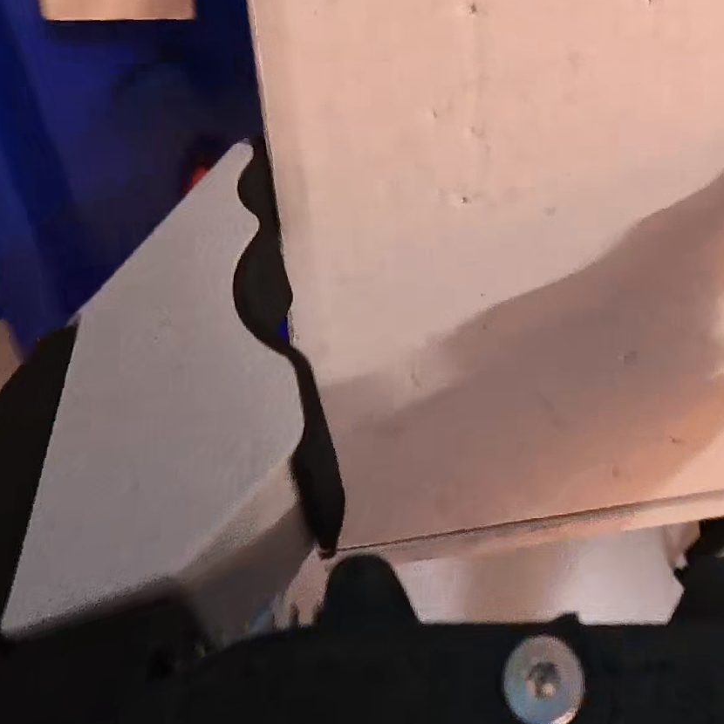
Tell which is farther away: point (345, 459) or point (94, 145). point (94, 145)
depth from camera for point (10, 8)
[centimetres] 24.7
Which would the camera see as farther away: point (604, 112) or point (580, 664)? point (604, 112)
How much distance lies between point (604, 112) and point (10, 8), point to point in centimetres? 21.7
